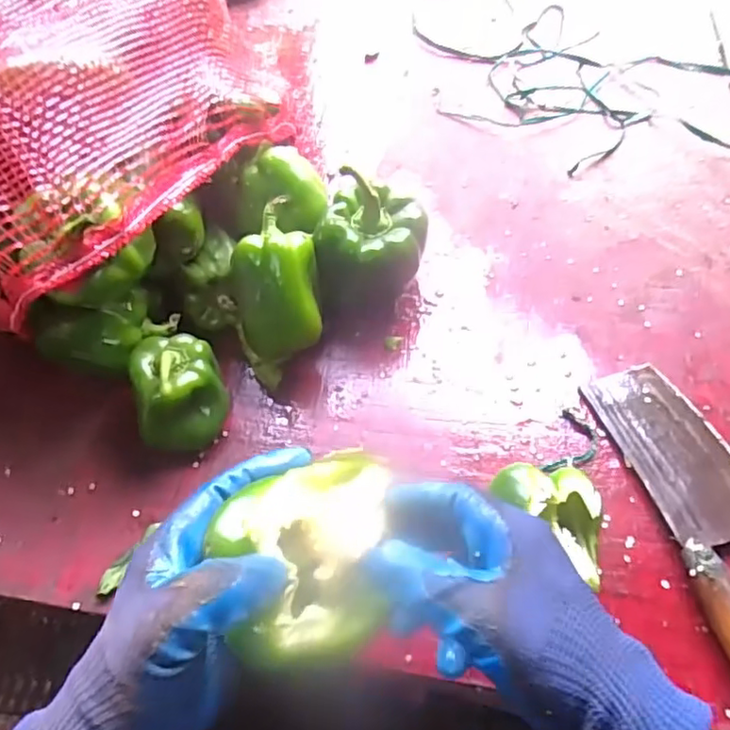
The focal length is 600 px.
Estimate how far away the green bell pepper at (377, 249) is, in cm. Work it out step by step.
Endpoints: (352, 166), (353, 314)
Physical size ≈ 12.7 cm
Apparent size = √((353 - 352)² + (314 - 166)²) = 148 px
Depth = focal length × physical size / apparent size = 600 × 12.7 / 148 = 51.5 cm
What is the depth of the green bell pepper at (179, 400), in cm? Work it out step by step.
Endpoints: (179, 333), (179, 452)
Physical size ≈ 9.2 cm
Apparent size = 452 - 333 = 119 px
Depth = focal length × physical size / apparent size = 600 × 9.2 / 119 = 46.4 cm
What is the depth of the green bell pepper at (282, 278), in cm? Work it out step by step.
Endpoints: (267, 204), (284, 361)
Physical size ≈ 13.0 cm
Apparent size = √((284 - 267)² + (361 - 204)²) = 158 px
Depth = focal length × physical size / apparent size = 600 × 13.0 / 158 = 49.4 cm
